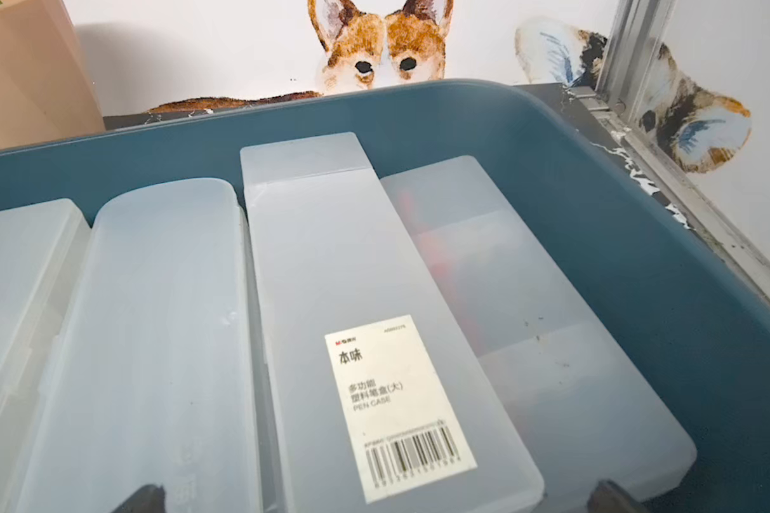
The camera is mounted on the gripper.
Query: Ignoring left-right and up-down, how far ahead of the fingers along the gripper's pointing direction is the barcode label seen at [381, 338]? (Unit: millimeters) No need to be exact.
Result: 62 mm.
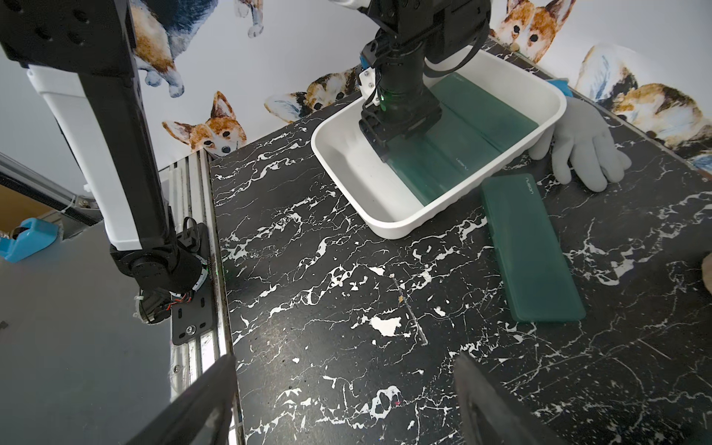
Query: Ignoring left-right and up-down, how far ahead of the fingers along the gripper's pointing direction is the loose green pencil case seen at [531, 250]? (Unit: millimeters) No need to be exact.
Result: 216 mm.
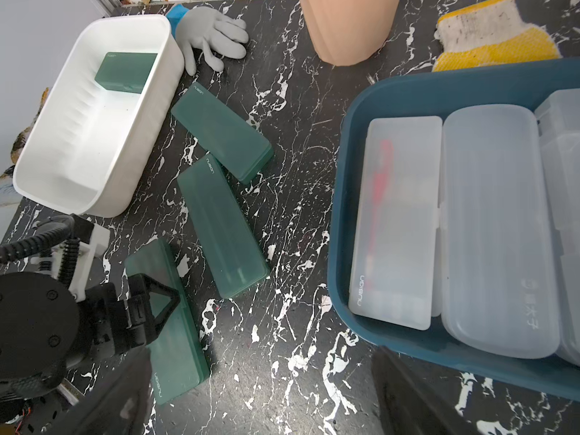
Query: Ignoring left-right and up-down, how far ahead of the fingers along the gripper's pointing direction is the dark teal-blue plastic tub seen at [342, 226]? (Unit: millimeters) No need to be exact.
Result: 157 mm.
